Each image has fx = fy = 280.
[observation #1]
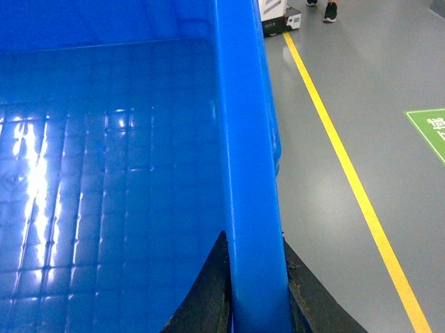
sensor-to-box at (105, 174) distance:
25.4 centimetres
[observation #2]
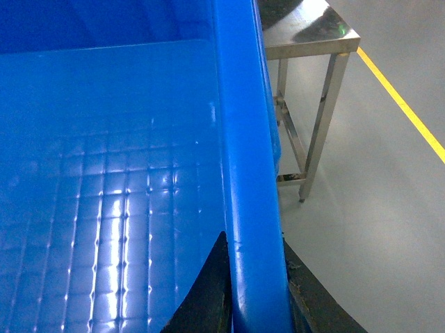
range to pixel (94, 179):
25.4 centimetres
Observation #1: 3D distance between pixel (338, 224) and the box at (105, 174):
120.6 centimetres
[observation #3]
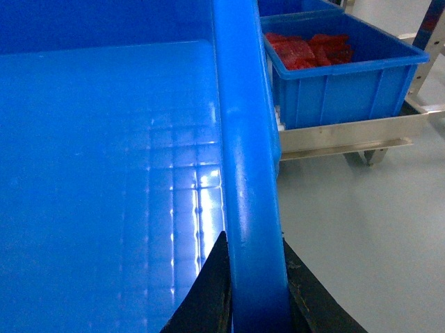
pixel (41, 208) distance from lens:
23.7 centimetres
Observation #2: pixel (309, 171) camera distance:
118.4 centimetres
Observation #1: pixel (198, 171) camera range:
25.0 centimetres
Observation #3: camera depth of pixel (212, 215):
23.9 centimetres
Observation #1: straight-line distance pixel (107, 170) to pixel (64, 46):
15.5 centimetres
